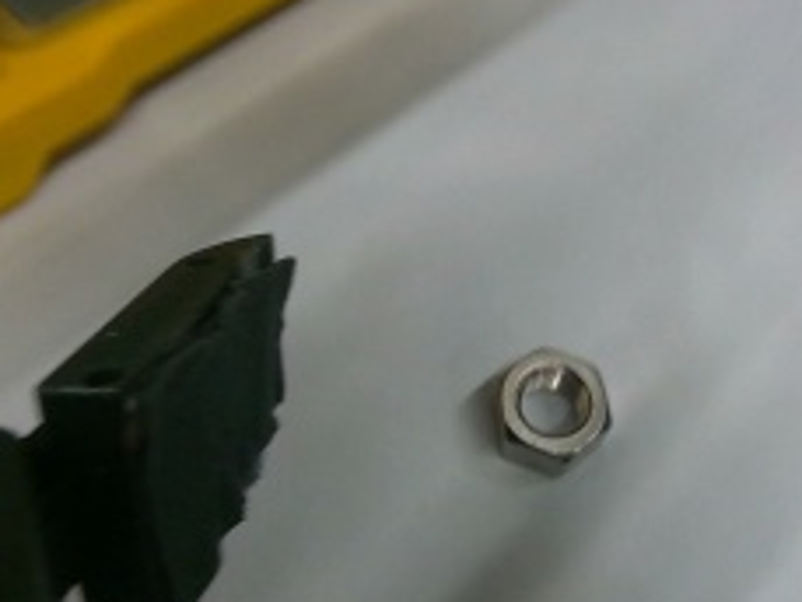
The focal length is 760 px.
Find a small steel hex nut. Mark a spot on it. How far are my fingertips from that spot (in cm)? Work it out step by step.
Where the fingertips would meet: at (555, 310), depth ~ 11.4 cm
Small steel hex nut: at (548, 372), depth ~ 15.1 cm
Forward = object depth - fingertip depth = 15.1 - 11.4 = 3.7 cm
Right of the fingertips ~ 0.2 cm
Down from the fingertips ~ 1.5 cm
Straight-line distance = sqrt(forward**2 + right**2 + down**2) = sqrt(3.7**2 + 0.2**2 + 1.5**2) = 4.0 cm
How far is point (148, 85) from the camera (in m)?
0.190
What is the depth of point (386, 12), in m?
0.211
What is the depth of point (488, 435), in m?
0.154
